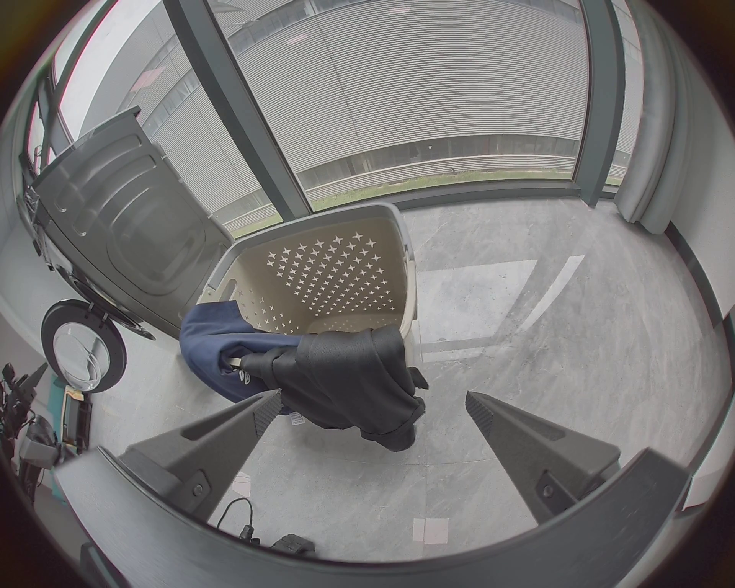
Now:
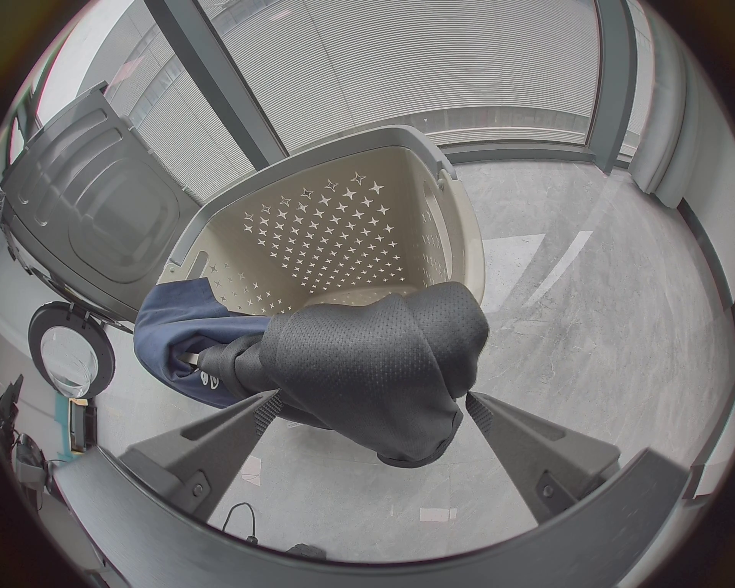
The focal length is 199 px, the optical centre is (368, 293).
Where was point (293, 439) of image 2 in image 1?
[293, 439]
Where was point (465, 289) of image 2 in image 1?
[399, 329]
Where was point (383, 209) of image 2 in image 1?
[376, 257]
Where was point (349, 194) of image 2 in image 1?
[351, 246]
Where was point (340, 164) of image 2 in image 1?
[345, 225]
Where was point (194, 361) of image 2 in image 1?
[236, 363]
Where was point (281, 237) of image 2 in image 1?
[296, 272]
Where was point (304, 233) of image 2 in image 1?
[314, 270]
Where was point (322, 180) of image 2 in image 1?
[332, 235]
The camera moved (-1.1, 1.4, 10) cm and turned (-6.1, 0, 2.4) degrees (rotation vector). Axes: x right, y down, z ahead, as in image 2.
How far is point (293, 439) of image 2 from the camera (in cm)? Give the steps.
Match in image 1: (293, 439)
Lens distortion: too large to triangulate
Depth ≈ 38.9 cm
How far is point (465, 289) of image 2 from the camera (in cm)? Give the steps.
Match in image 1: (399, 329)
Lens distortion: small
With the camera's turn undone = (399, 329) rotated by (6.1, 0, -2.4) degrees = (400, 306)
Parallax in x = 400 - 465 = -65 px
Pixels from centre = 400 - 368 = 32 px
Depth = (focal length * move right - pixels from centre * move ahead) / parallax = (199 * (-1.1) - 32 * 10) / (-65) = (-218.9 - 320) / (-65) = -538.9 / (-65) = 8.3 cm
